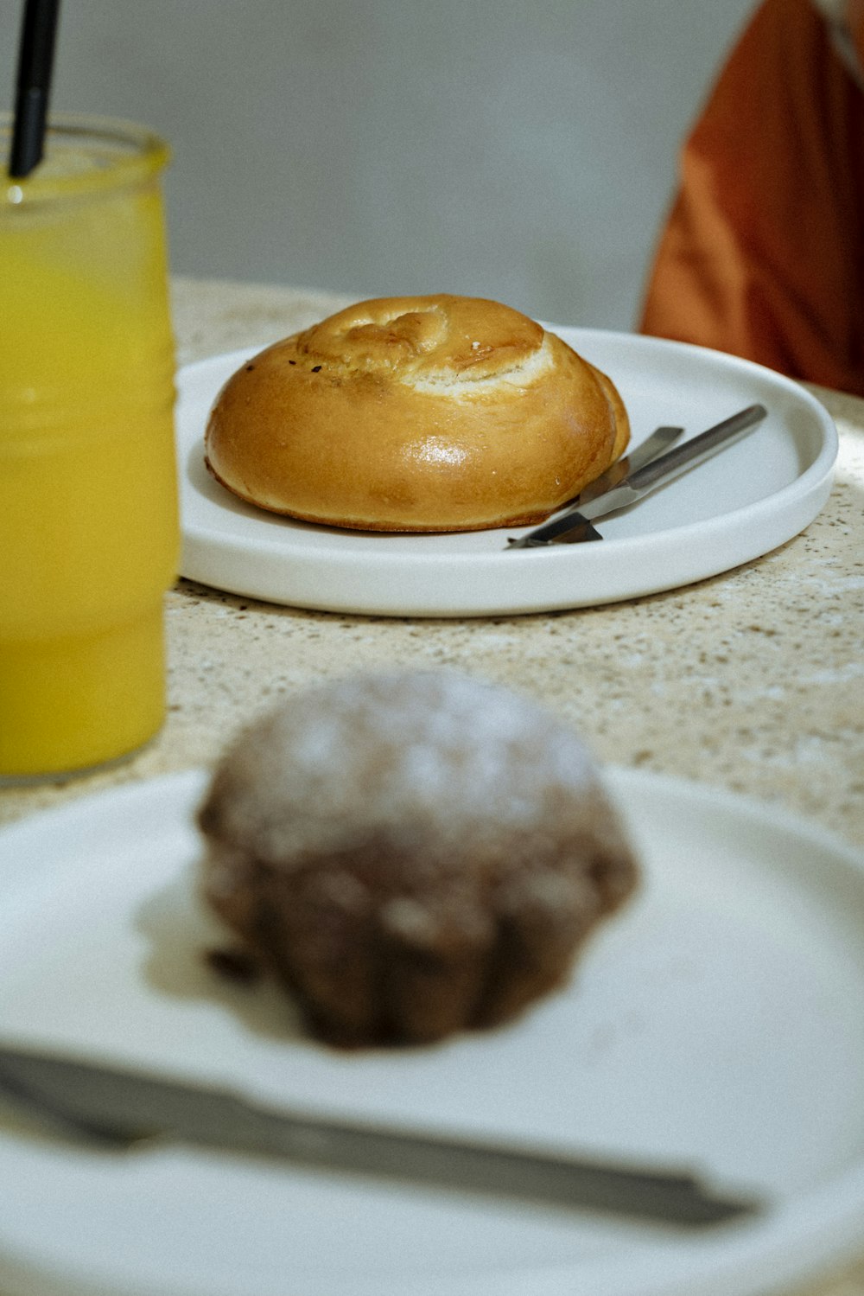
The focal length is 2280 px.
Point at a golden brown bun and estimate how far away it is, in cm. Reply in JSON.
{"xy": [415, 420], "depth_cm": 63.5}
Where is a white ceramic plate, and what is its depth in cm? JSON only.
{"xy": [555, 574], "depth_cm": 59.7}
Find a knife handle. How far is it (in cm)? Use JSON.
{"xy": [695, 449], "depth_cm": 67.5}
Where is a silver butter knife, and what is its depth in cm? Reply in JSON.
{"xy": [640, 482], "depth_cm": 65.3}
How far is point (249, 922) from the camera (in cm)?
43.7
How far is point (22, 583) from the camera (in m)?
0.503
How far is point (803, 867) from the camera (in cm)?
47.0
